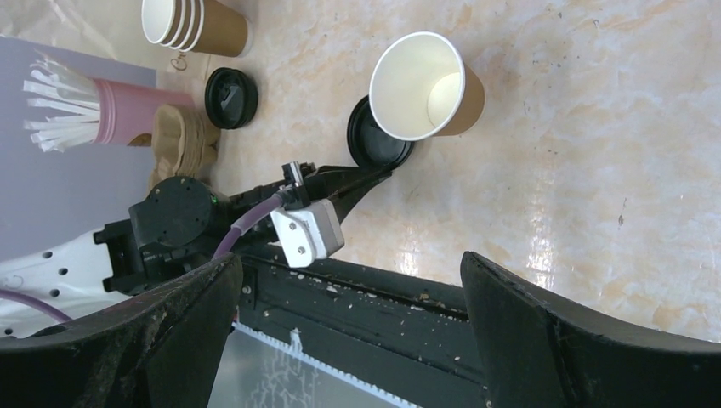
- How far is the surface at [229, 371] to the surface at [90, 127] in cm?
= 47.7
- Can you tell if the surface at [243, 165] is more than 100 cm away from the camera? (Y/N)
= N
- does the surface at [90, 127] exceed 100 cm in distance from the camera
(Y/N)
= N
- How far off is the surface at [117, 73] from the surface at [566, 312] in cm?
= 79.2
